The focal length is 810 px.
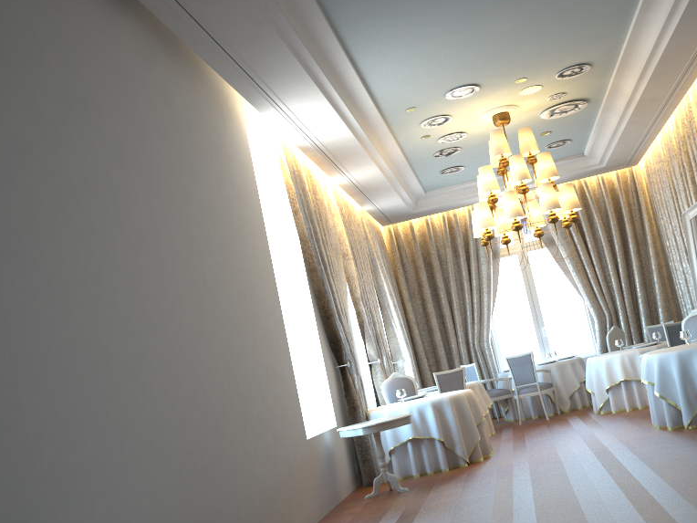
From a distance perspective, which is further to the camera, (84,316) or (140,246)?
(140,246)

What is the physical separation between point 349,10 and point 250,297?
2635 millimetres

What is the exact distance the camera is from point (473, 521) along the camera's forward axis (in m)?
6.13

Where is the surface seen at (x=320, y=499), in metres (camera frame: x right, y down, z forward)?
(-0.27, 2.34, 7.92)

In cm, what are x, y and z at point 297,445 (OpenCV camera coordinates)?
(-47, 173, 759)

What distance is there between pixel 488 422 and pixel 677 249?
4.66 metres

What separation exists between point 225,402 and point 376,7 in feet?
11.7

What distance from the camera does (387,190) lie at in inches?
506

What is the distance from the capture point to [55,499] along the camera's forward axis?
368 centimetres

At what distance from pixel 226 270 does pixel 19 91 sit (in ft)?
9.17

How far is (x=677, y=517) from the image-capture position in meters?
4.92

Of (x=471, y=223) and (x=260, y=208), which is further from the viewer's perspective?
(x=471, y=223)

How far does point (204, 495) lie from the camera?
5280 mm

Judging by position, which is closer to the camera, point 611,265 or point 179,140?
point 179,140

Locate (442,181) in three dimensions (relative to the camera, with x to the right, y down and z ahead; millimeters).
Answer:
(1662, -1412, 14217)

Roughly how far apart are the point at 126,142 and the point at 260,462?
2.73 meters

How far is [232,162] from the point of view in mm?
7640

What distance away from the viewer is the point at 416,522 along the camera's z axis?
6585 millimetres

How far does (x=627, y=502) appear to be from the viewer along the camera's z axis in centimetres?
564

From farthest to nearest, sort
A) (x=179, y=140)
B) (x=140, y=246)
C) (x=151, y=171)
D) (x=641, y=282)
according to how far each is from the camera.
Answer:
(x=641, y=282) → (x=179, y=140) → (x=151, y=171) → (x=140, y=246)

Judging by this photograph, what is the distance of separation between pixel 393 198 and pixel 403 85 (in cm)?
460

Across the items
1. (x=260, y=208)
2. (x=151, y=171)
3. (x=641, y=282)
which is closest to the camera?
(x=151, y=171)

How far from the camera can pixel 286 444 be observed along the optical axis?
7242 mm
